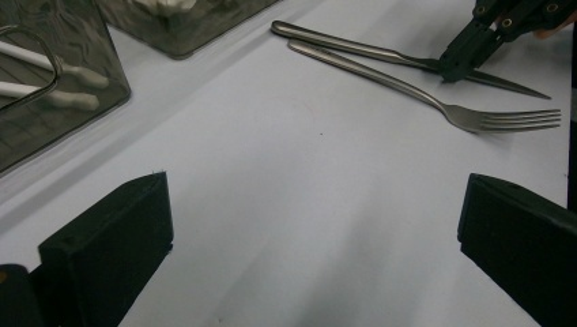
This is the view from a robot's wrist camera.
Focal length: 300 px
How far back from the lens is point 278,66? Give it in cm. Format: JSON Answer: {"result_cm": 22.9}
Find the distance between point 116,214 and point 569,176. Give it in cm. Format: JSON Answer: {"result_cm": 25.4}
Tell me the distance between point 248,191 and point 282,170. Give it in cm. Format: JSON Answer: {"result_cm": 2.3}
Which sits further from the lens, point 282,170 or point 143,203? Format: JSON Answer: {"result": "point 282,170"}
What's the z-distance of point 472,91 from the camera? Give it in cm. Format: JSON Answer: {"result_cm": 23.2}
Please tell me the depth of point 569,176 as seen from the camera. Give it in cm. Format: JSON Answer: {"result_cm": 19.1}
